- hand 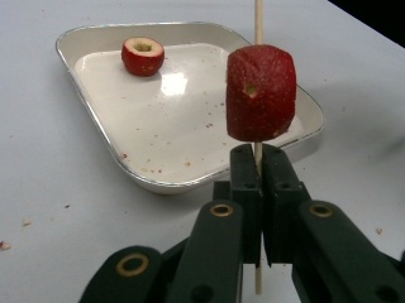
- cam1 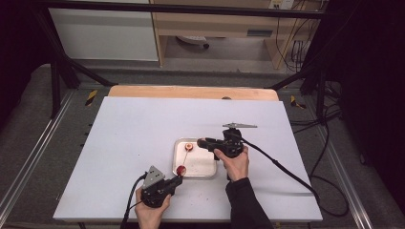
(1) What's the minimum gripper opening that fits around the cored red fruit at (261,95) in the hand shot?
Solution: ~2.0 centimeters
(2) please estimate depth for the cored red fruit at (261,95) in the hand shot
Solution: ~7.4 centimeters
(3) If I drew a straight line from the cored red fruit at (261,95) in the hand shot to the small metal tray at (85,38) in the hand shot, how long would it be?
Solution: ~17.6 centimeters
